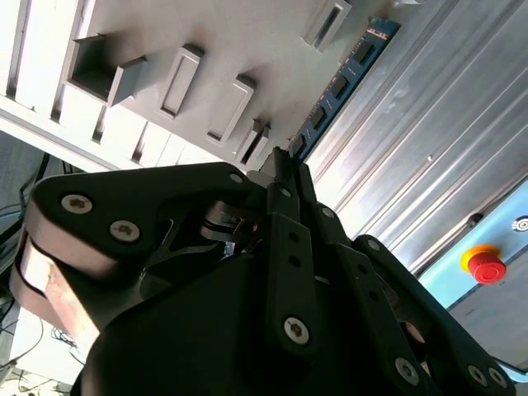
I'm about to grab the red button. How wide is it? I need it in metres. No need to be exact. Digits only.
0.03
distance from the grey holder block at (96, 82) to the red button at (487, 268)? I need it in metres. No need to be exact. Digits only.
0.37
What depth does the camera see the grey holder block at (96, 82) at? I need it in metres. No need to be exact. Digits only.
0.25
